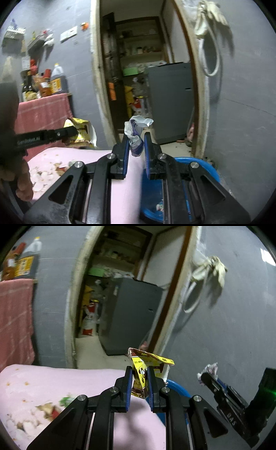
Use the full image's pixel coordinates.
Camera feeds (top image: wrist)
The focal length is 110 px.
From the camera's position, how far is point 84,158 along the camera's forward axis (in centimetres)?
29.9

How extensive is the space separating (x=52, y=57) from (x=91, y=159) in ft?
2.925

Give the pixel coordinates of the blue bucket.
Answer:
[203, 165]

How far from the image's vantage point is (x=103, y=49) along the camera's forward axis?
0.696 m

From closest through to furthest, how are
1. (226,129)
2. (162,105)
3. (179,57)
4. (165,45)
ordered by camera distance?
1. (226,129)
2. (162,105)
3. (179,57)
4. (165,45)

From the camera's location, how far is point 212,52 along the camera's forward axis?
0.518 metres

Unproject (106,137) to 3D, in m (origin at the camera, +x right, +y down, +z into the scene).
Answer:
(-0.222, 0.208, 0.747)

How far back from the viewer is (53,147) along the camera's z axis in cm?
36.4

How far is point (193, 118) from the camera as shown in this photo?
40.39 inches

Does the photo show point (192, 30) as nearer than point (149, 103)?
Yes

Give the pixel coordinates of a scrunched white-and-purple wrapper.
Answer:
(137, 133)

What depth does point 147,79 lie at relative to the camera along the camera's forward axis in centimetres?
99.9

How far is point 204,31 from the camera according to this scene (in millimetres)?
400

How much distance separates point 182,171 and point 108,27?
1.852 meters

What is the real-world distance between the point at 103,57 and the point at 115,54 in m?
0.787

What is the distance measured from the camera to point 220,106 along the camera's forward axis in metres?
0.584

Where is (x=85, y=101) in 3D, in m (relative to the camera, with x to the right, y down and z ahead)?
(-0.357, -0.055, 0.688)

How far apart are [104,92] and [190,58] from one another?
70.2cm
